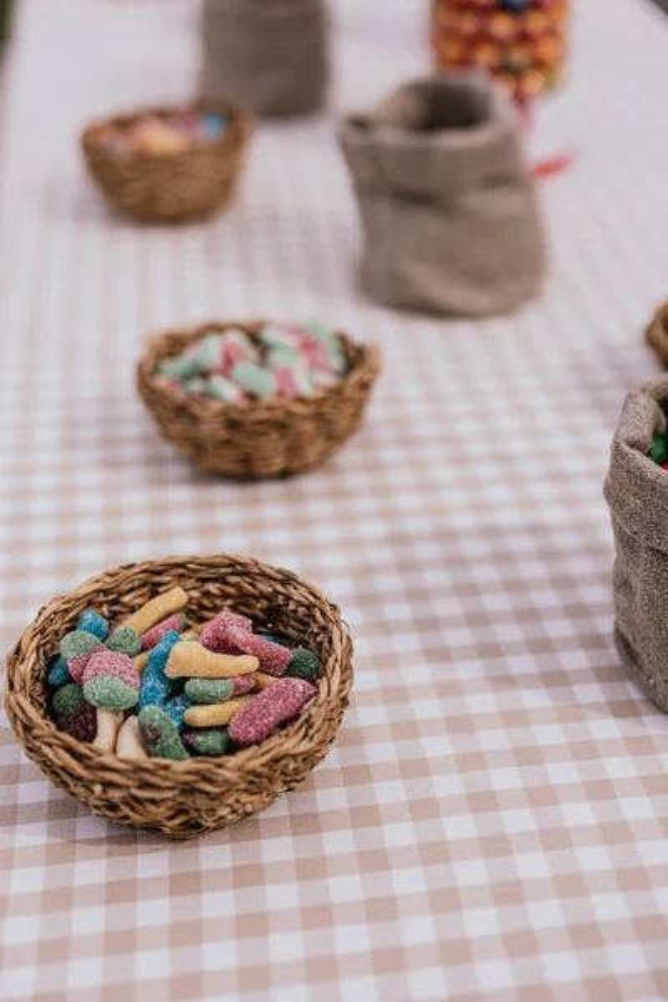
Question: Tell me the actual length of the wicker bowl with pastel candy seen at (258,394). I need it in inches.
Answer: 5 in

Question: Which is closer: the yellow gummy candy seen at (206,663), the burlap sack seen at (445,199)?
Answer: the yellow gummy candy

Question: how wide the wicker basket seen at (258,421) is? I need it in inches.
Answer: 5 in

Question: Tell me if the burlap sack seen at (445,199) would slide into a 6 in opening without touching the sides. True or false?
Answer: true

Question: Compute the depth of the wicker bowl with pastel candy seen at (258,394) in camera coordinates. I need it in inches.
Answer: 42 in

